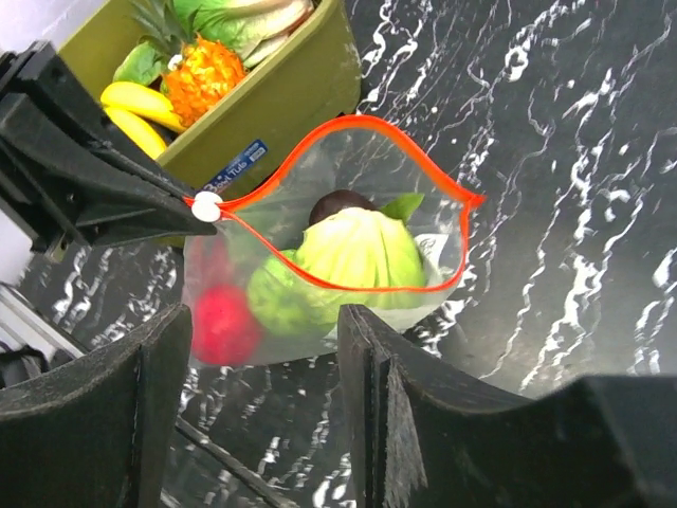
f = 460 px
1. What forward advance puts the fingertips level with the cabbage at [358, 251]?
0.115 metres.
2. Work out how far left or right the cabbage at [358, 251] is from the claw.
0.056 metres right.
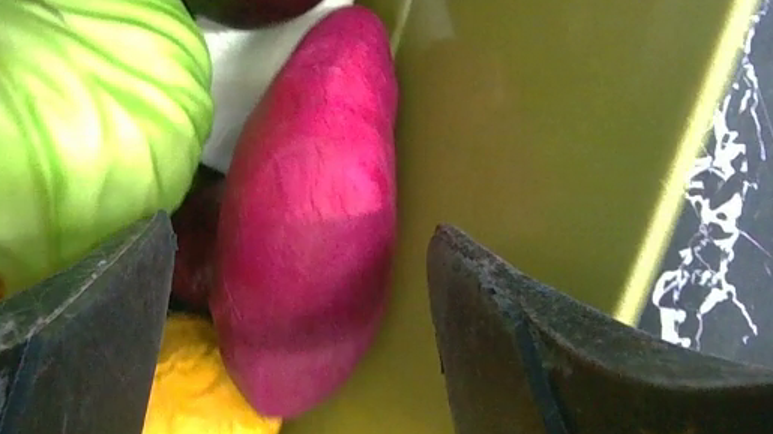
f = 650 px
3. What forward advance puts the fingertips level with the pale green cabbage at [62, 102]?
0.009 metres.
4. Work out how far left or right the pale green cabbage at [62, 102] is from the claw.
0.047 metres left.
